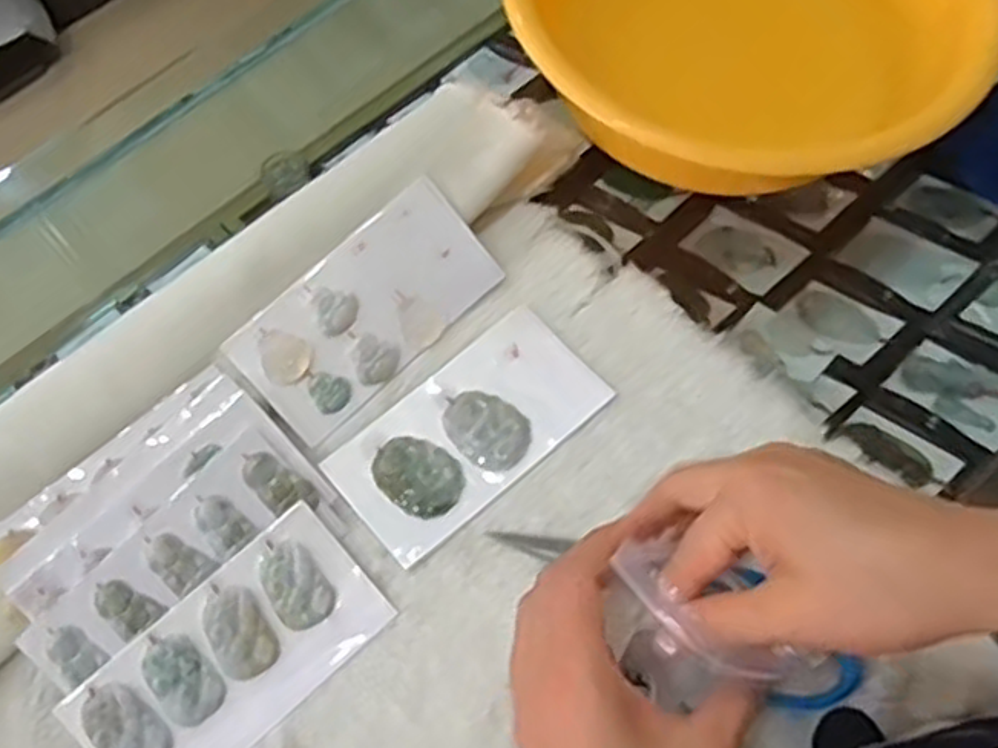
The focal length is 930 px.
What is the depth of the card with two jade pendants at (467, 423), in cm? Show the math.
Edge pixels: (359, 519), (571, 349)
True size ~ 15.2 cm
Size in pixels = sqrt((571 - 359)**2 + (519 - 349)**2) = 272 px
Depth = focal length * true size / size in pixels = 930 * 15.2 / 272 = 52.0 cm
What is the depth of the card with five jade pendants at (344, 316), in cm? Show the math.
Edge pixels: (267, 404), (460, 216)
True size ~ 15.5 cm
Size in pixels = sqrt((460 - 267)**2 + (404 - 216)**2) = 269 px
Depth = focal length * true size / size in pixels = 930 * 15.5 / 269 = 53.6 cm
